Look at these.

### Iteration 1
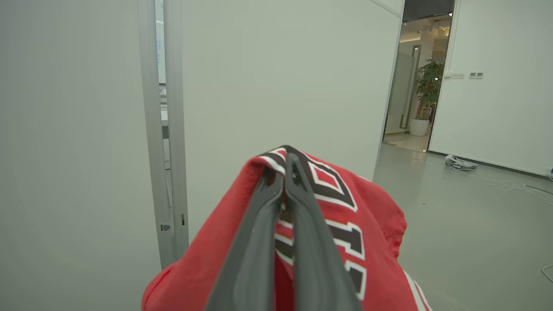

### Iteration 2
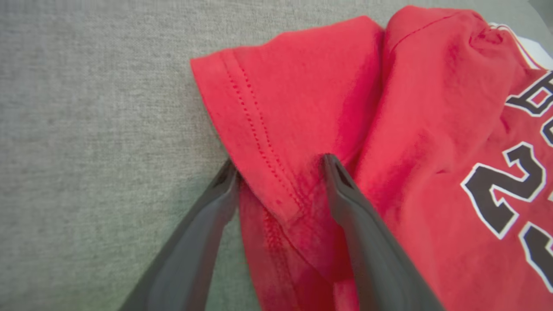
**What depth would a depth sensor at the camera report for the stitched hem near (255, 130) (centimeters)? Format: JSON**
{"result_cm": 9.1}

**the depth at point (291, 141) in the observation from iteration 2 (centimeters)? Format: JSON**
{"result_cm": 9.8}

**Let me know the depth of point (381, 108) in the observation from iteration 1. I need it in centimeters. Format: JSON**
{"result_cm": 113.3}

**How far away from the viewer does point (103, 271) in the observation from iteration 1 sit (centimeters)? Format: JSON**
{"result_cm": 49.6}

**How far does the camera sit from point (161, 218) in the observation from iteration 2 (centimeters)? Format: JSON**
{"result_cm": 8.2}

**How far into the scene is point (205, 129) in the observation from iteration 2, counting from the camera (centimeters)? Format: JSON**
{"result_cm": 9.4}

